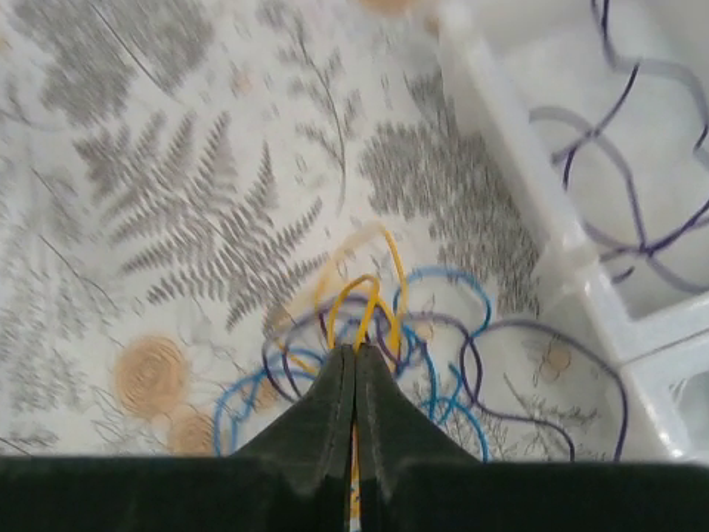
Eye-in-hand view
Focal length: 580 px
Estimate the true distance between the spot at (x=582, y=432) and the spot at (x=352, y=48). Report lengths in mm. Number only.
218
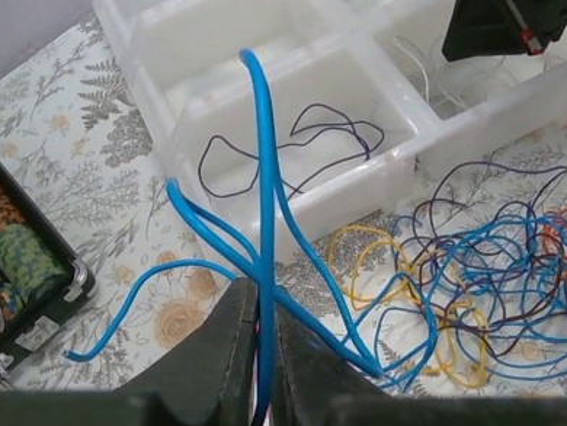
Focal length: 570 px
Estimate the true distance between the spot at (x=338, y=146) and the spot at (x=179, y=16). Report lengths in mm. Number only.
181
